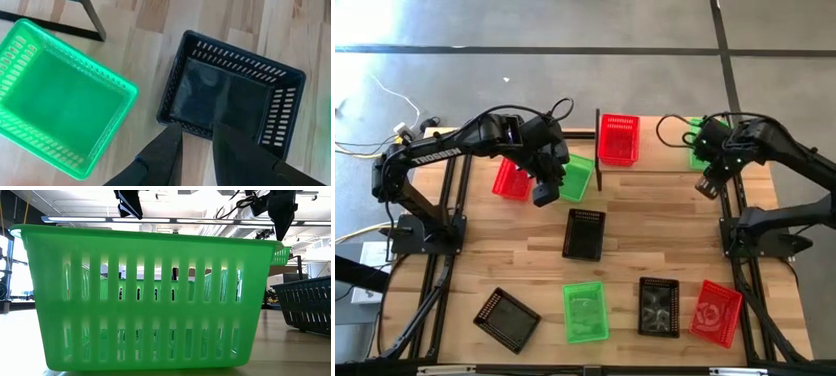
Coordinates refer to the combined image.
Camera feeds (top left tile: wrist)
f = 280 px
gripper tip distance to the black basket seen at (x=231, y=99): 27.5cm
required lateral move for the green basket seen at (x=50, y=99): left
jaw tips to the green basket seen at (x=50, y=99) forward along the approach axis: 22.4cm
